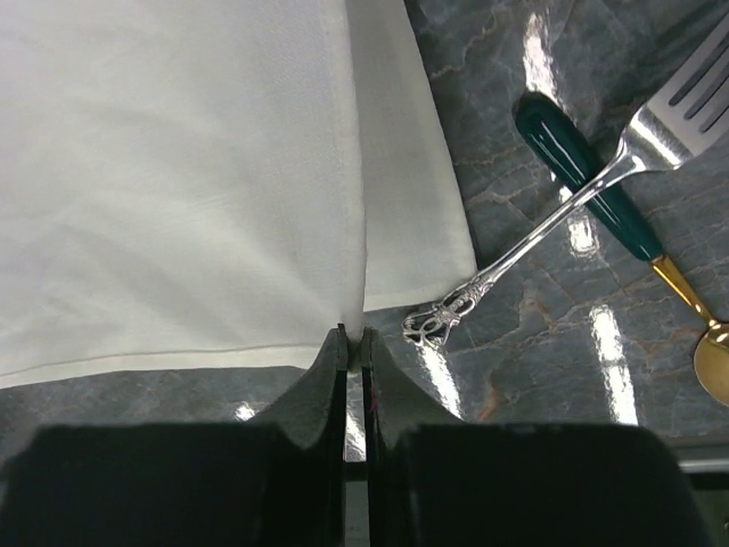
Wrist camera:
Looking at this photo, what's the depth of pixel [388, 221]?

roughly 214 mm

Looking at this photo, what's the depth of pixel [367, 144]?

roughly 195 mm

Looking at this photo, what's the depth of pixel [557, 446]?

roughly 33 mm

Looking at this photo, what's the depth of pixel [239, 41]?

roughly 179 mm

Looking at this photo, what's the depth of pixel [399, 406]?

roughly 82 mm

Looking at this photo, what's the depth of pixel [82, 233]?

roughly 257 mm

